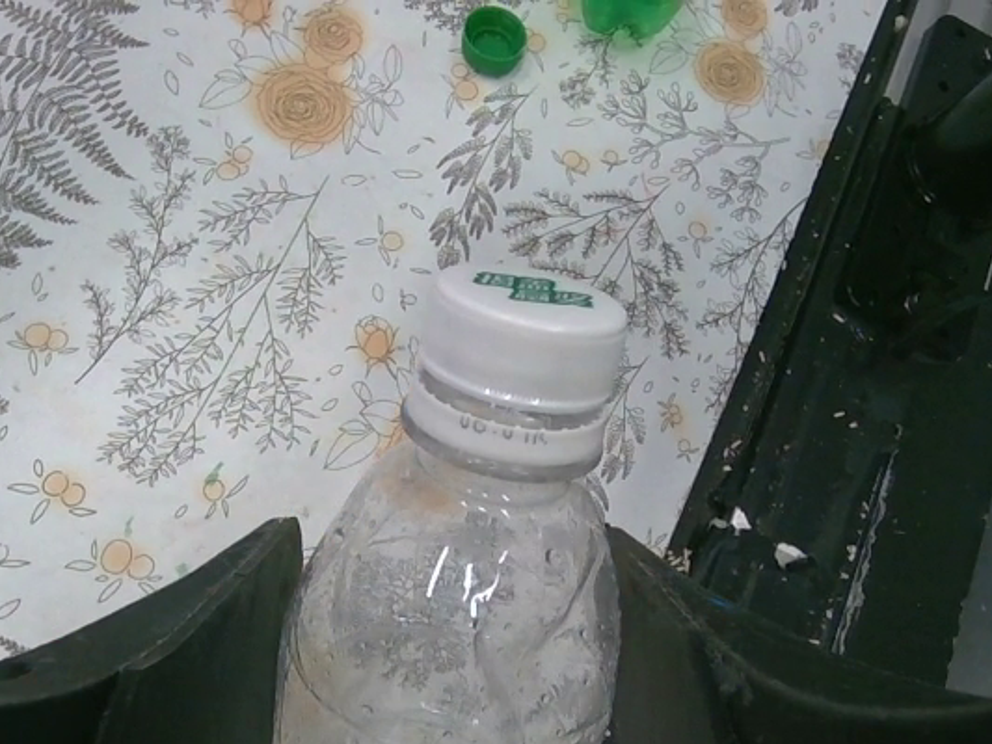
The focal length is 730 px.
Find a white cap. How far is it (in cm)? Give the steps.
Pixel: (520, 339)
Endpoints: (421, 348), (613, 385)
Span in the image = √((613 - 421)² + (385 - 348)²) = 196 px
Physical span ≈ 2.7 cm
Depth = focal length × physical span / span in the image = 730 × 2.7 / 196 = 10.1 cm
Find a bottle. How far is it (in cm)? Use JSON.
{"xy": [451, 655], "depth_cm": 10.7}
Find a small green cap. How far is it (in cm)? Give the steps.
Pixel: (492, 38)
Endpoints: (462, 36), (526, 47)
Span in the image = √((526 - 462)² + (47 - 36)²) = 65 px
Physical span ≈ 3.1 cm
Depth = focal length × physical span / span in the image = 730 × 3.1 / 65 = 34.8 cm
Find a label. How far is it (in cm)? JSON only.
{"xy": [529, 289], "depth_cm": 10.4}
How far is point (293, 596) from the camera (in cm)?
14.2
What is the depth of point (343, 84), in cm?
33.5
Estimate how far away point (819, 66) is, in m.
0.388
